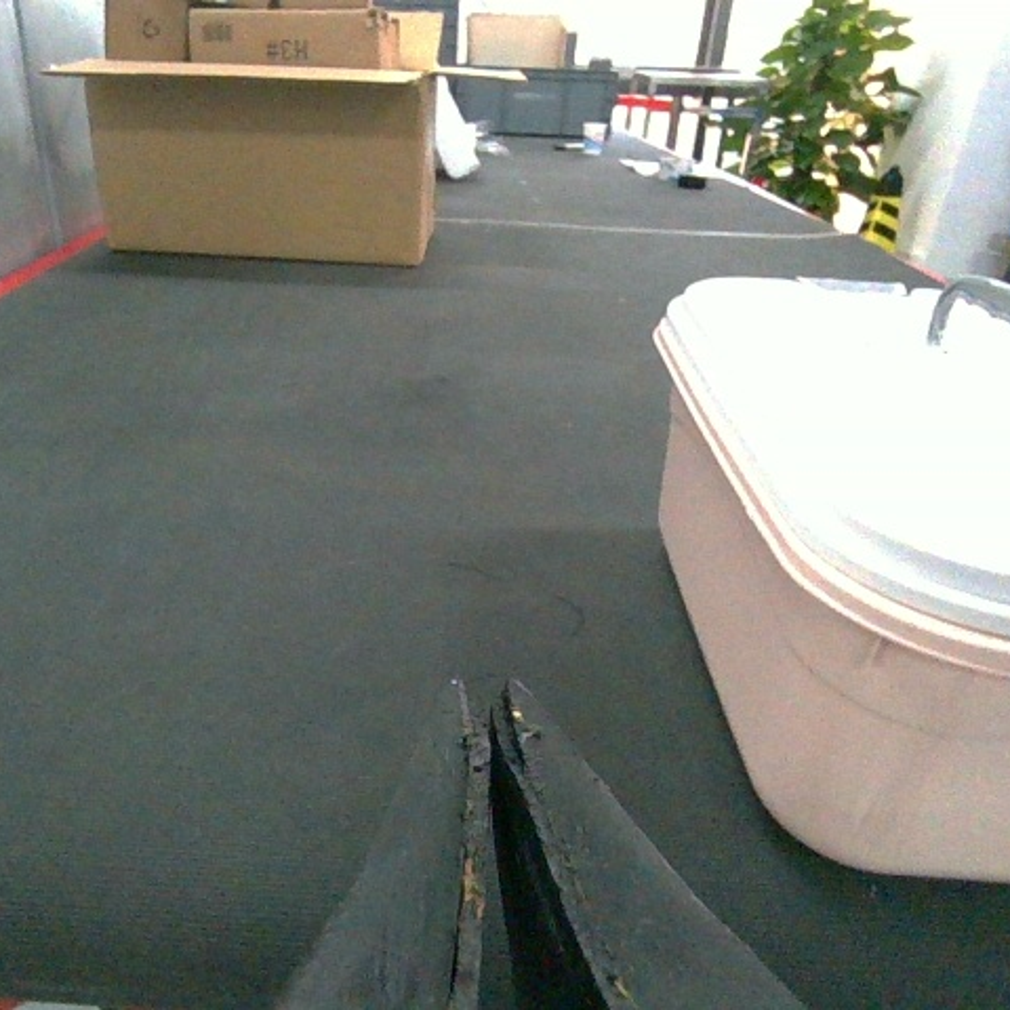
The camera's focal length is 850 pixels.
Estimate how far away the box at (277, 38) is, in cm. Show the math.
Actual span ≈ 27.4 cm
Endpoints: (190, 38), (396, 38)
Span in pixels = 396 − 190 = 206 px
Depth = focal length × actual span / span in pixels = 850 × 27.4 / 206 = 113.1 cm
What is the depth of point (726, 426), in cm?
36.4
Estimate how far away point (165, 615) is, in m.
0.481
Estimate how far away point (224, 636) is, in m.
0.467
